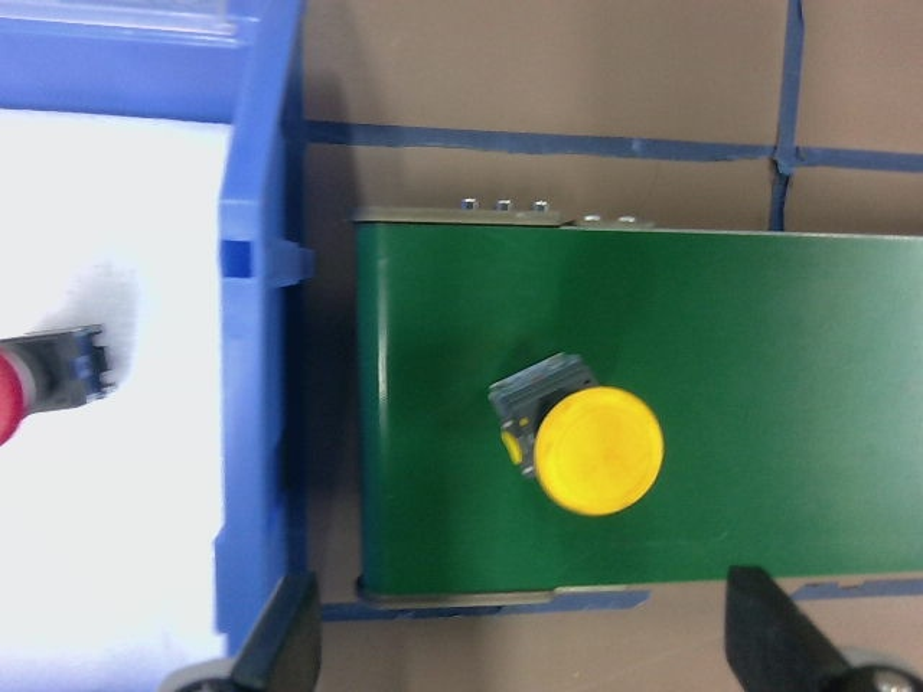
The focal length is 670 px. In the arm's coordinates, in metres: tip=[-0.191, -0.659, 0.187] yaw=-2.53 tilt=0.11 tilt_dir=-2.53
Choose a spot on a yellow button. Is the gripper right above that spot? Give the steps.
Yellow button: at (600, 438)
Going straight down, the gripper lands at: (466, 463)
Gap right in the image ~ 0.038 m
Gap up in the image ~ 0.022 m
Image right, in the arm's axes = (cos(yaw), sin(yaw)) = (cos(-2.53), sin(-2.53)) = (-0.819, -0.574)
Image up, in the arm's axes = (-sin(yaw), cos(yaw)) = (0.574, -0.819)
Move = gap right * image right + gap up * image up = 0.038 * (-0.819, -0.574) + 0.022 * (0.574, -0.819) = (-0.018, -0.040) m
New position = tip + move = (-0.191, -0.659) + (-0.018, -0.040) = (-0.209, -0.699) m
Distance to move = sqrt((-0.018)**2 + (-0.040)**2) = 0.044 m
Lined up (within 0.02 m)? 0.044 >= 0.02, so no
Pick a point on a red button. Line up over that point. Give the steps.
Red button: at (10, 385)
Going straight down, the gripper lands at: (466, 463)
Gap right in the image ~ -0.160 m
Gap up in the image ~ 0.039 m
Image right, in the arm's axes = (cos(yaw), sin(yaw)) = (cos(-2.53), sin(-2.53)) = (-0.819, -0.574)
Image up, in the arm's axes = (-sin(yaw), cos(yaw)) = (0.574, -0.819)
Move = gap right * image right + gap up * image up = -0.160 * (-0.819, -0.574) + 0.039 * (0.574, -0.819) = (0.153, 0.060) m
New position = tip + move = (-0.191, -0.659) + (0.153, 0.060) = (-0.038, -0.599) m
Distance to move = sqrt(0.153**2 + 0.060**2) = 0.164 m
Lined up already (within 0.02 m)? 0.164 >= 0.02, so no
